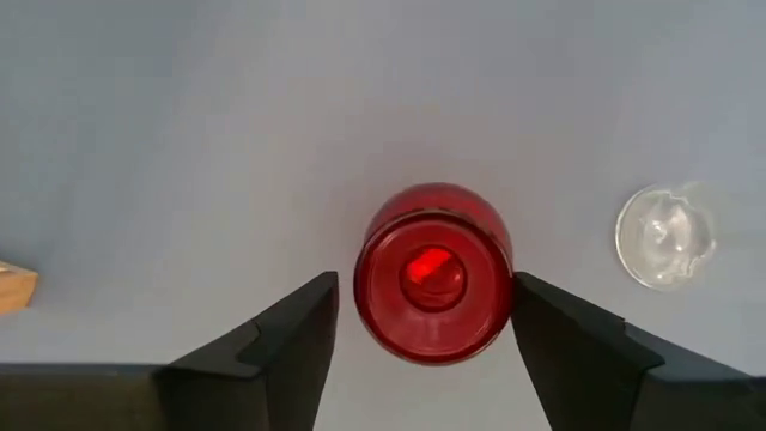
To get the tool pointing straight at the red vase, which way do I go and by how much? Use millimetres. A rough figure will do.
Needs 2 millimetres to the right and 12 millimetres up to point at the red vase.
